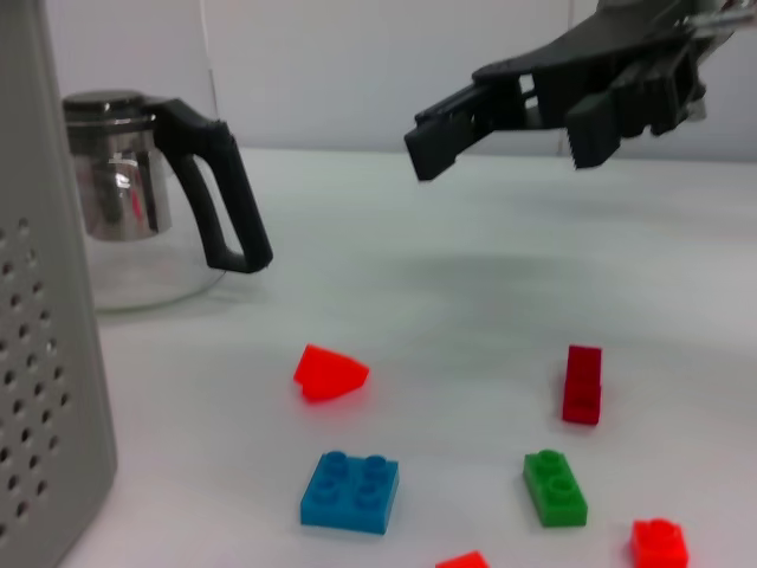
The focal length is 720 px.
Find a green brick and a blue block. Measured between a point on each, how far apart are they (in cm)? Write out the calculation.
Green brick: pixel (555, 486), depth ≈ 26.8 cm
Blue block: pixel (350, 491), depth ≈ 26.9 cm
Offset across the image ≈ 7.6 cm
Depth offset = 26.9 - 26.8 = 0.1 cm
Straight-line distance = √(offset across the image² + depth offset²) = √(7.6² + 0.1²) = 7.6 cm
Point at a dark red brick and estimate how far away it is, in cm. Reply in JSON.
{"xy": [582, 382], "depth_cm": 33.2}
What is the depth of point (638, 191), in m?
0.641
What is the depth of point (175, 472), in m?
0.300
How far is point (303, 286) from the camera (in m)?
0.472
